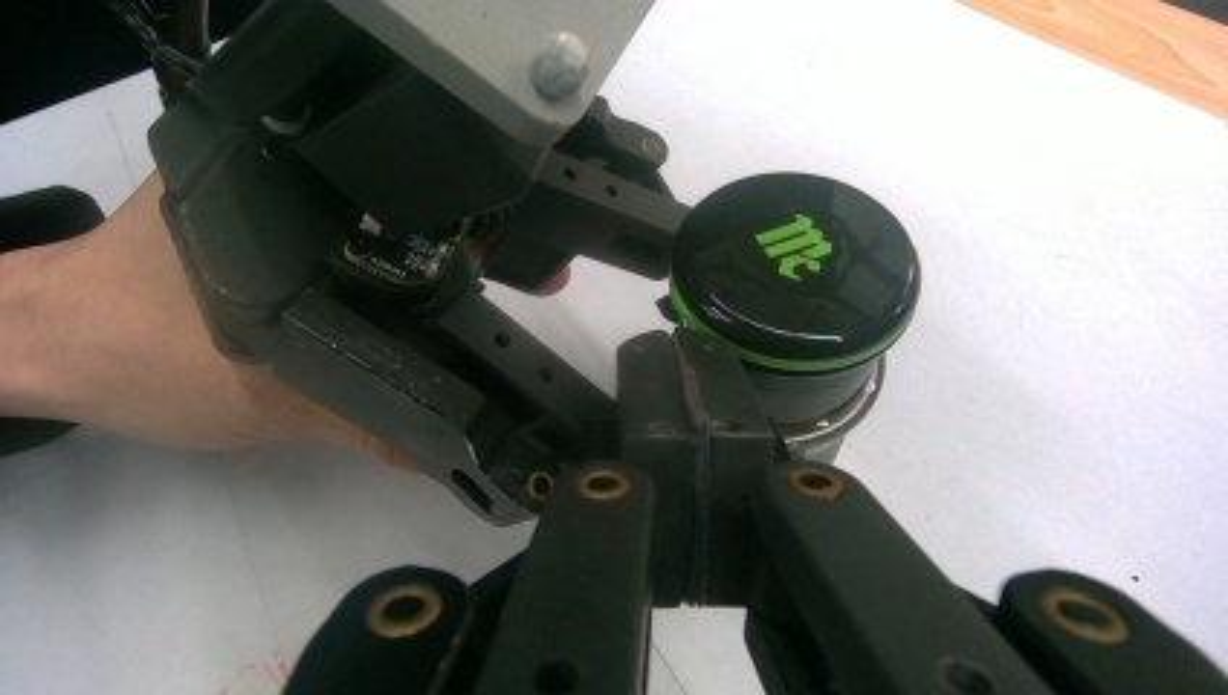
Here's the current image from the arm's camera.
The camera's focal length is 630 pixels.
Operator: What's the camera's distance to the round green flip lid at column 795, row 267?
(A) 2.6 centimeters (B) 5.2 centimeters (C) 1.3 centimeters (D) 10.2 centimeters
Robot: D
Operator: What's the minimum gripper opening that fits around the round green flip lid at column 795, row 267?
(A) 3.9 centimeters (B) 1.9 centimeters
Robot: A
